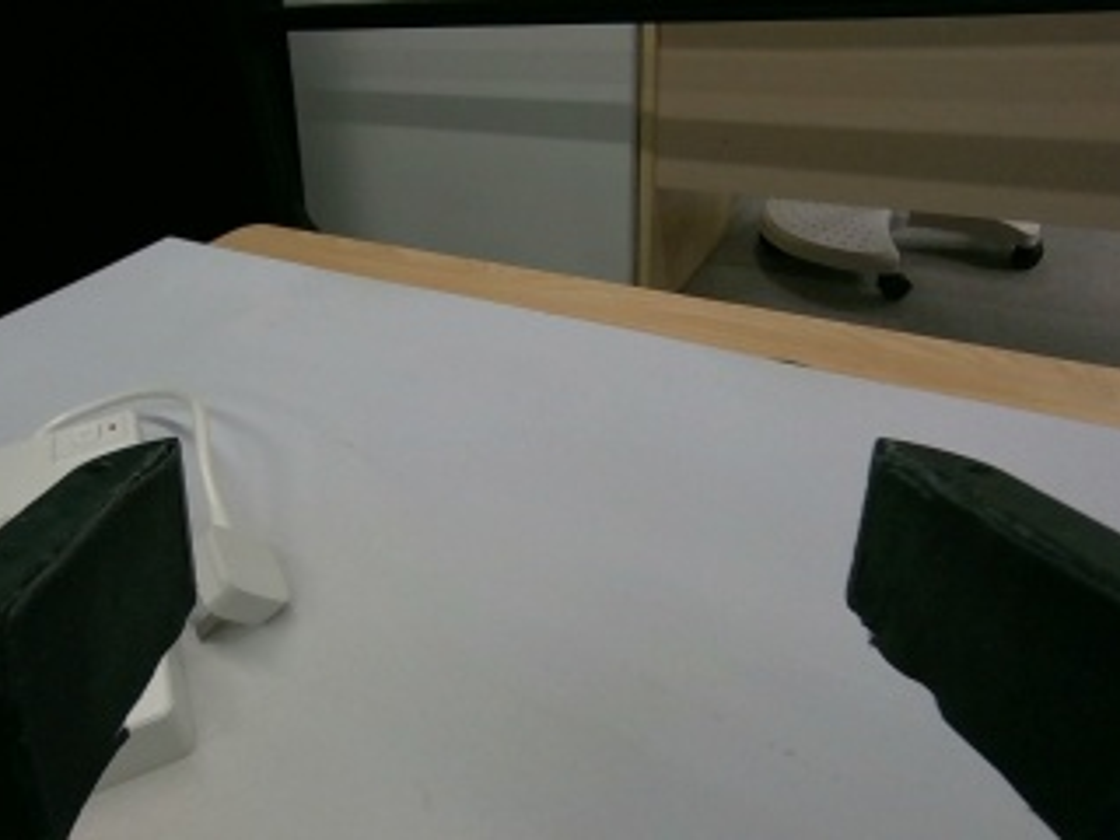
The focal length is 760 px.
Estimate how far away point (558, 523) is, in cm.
34.1
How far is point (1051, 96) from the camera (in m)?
1.106
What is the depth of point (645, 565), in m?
0.316
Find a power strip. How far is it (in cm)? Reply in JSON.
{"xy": [15, 470], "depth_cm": 38.2}
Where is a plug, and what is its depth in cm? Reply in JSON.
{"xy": [236, 568], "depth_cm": 29.7}
